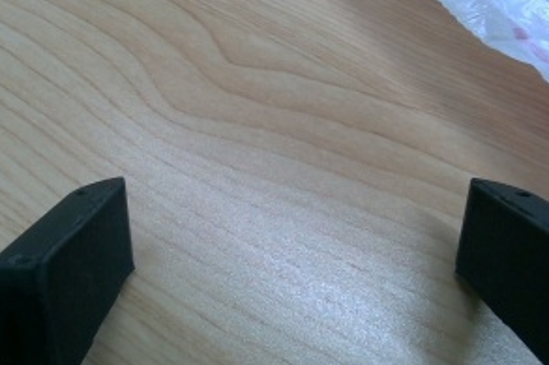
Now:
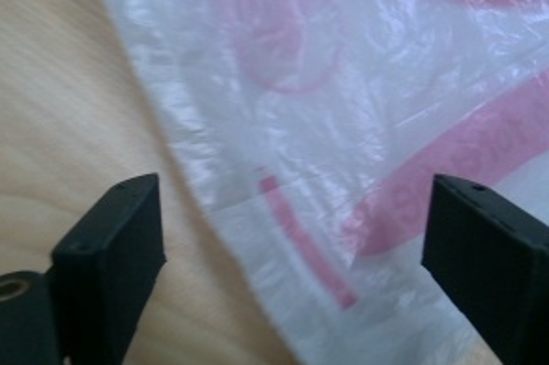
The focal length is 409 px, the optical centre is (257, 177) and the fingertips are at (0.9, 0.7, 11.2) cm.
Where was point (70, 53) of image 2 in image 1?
out of view
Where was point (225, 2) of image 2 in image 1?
out of view
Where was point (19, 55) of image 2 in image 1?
out of view
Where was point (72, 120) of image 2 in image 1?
[303, 16]
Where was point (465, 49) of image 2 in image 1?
out of view
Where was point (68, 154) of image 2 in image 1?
[306, 39]
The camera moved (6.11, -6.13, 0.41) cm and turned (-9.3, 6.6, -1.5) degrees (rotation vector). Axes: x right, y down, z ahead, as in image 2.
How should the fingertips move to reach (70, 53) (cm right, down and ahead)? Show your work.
In image 1: out of view, so can't triangulate
Estimated depth ≈ 13.8 cm
Right of the camera = (x - centre x) × depth / focal length = (70 - 257) × 13.8 / 409 = -6.3 cm
Down from the camera = (y - centre y) × depth / focal length = (53 - 177) × 13.8 / 409 = -4.2 cm
Offset = (right, down, depth) - fingertips = (-6.3, -4.2, 13.8) - (0.9, 0.7, 11.2) = (-7.2, -4.9, 2.6) cm
Is that point where the fingertips would close? no
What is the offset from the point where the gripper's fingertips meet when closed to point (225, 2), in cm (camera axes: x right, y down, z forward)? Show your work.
In image 1: out of view, so can't triangulate
Estimated depth ≈ 14.0 cm
Right of the camera = (x - centre x) × depth / focal length = (225 - 257) × 14.0 / 409 = -1.1 cm
Down from the camera = (y - centre y) × depth / focal length = (2 - 177) × 14.0 / 409 = -6.0 cm
Offset = (right, down, depth) - fingertips = (-1.1, -6.0, 14.0) - (0.9, 0.7, 11.2) = (-2.0, -6.7, 2.8) cm
Is that point where the fingertips would close? no
